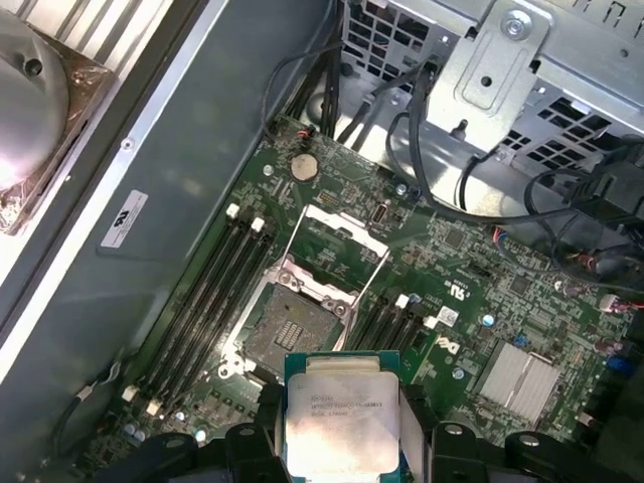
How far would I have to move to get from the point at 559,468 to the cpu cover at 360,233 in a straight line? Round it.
Approximately 0.21 metres

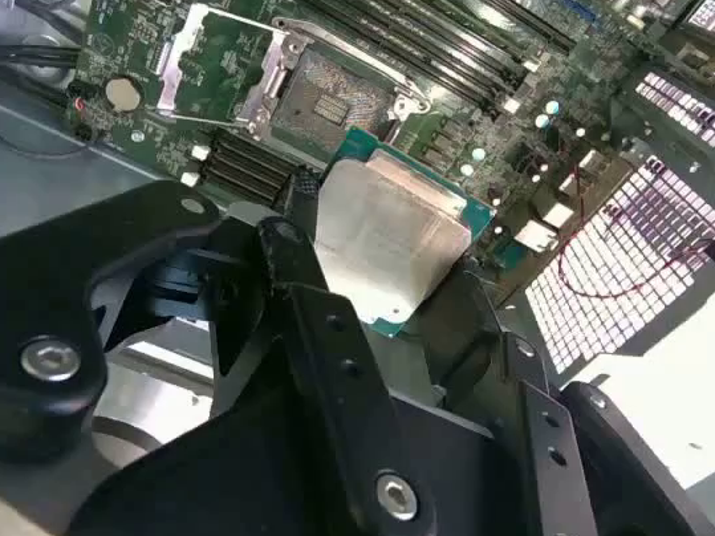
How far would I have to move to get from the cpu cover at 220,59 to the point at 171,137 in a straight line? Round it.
Approximately 0.06 metres

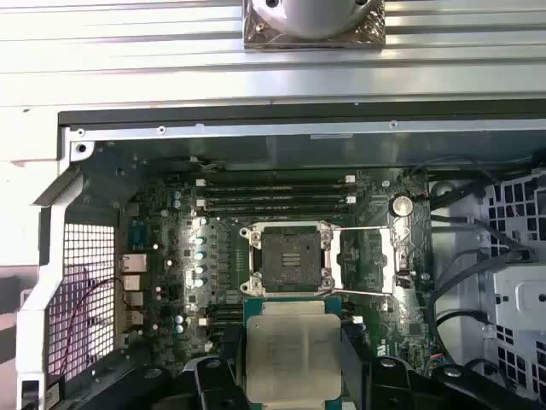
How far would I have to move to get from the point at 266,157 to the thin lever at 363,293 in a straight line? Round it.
Approximately 0.16 metres

